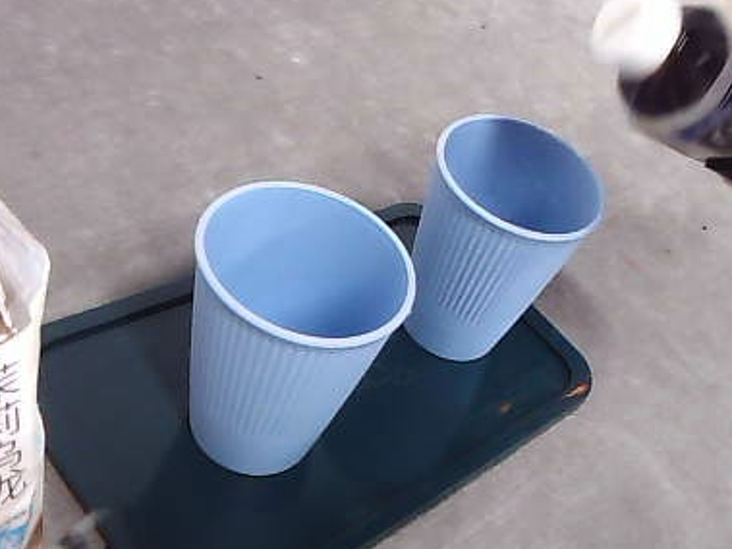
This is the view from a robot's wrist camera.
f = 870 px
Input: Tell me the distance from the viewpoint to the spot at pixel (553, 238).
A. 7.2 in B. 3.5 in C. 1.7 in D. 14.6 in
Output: D. 14.6 in
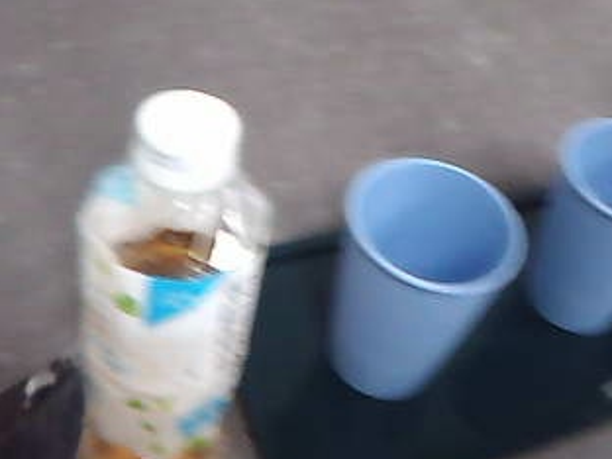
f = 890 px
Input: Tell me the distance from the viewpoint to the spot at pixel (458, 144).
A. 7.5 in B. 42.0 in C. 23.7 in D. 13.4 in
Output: C. 23.7 in
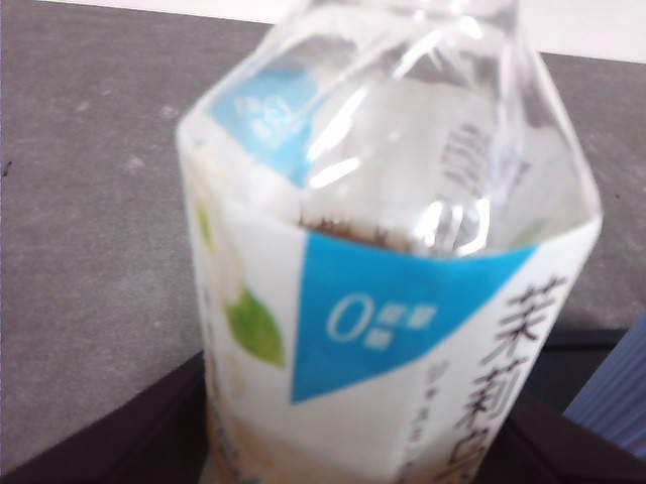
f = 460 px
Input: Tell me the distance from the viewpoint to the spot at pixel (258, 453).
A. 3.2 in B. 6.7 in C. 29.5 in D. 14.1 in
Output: A. 3.2 in
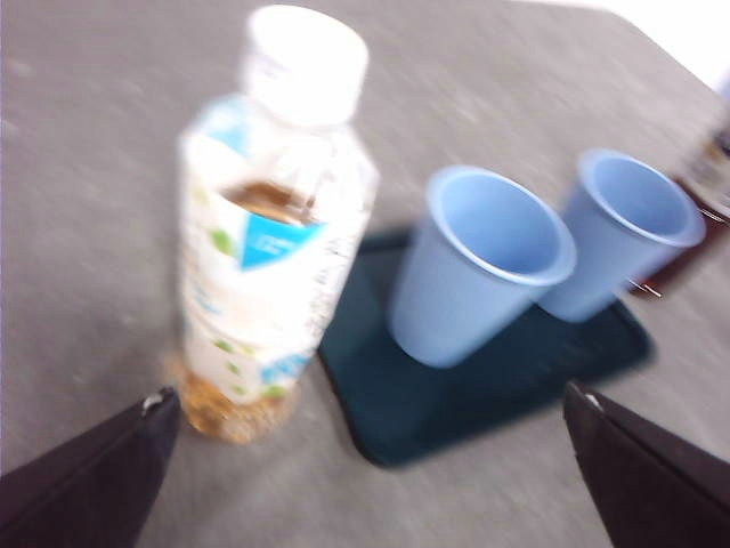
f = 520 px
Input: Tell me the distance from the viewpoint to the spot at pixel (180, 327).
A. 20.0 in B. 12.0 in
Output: B. 12.0 in
